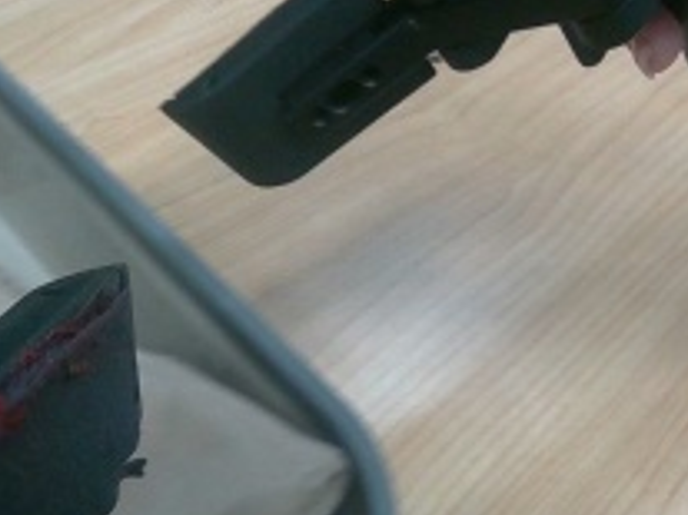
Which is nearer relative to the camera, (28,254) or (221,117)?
(221,117)

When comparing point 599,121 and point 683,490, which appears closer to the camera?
point 683,490

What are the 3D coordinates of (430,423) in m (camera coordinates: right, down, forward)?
(0.029, 0.056, 0.240)

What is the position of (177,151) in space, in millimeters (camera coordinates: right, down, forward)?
(-74, -47, 325)

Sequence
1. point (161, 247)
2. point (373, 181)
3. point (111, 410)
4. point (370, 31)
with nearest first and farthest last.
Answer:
point (111, 410)
point (370, 31)
point (161, 247)
point (373, 181)

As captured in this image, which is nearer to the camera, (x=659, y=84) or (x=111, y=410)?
(x=111, y=410)

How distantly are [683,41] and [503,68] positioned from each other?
0.188 meters

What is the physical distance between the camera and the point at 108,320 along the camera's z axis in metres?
0.087

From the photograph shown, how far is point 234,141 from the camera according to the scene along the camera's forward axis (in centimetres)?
12.0

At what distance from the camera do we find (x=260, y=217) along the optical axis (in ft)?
0.985

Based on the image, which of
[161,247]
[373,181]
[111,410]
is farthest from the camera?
[373,181]

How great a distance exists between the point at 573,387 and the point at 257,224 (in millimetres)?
138

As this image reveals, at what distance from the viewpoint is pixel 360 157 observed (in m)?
0.326

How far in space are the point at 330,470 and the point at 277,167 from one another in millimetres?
58

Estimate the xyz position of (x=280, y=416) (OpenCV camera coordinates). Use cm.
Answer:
(-1.3, 3.4, 15.2)

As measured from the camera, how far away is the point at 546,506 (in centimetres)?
22.2

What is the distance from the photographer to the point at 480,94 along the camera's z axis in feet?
1.179

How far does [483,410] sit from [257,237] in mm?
113

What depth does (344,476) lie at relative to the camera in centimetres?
13.6

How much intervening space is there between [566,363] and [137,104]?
227mm

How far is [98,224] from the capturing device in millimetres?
191

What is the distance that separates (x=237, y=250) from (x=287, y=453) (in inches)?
6.21

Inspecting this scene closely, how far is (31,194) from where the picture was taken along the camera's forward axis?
0.232 meters
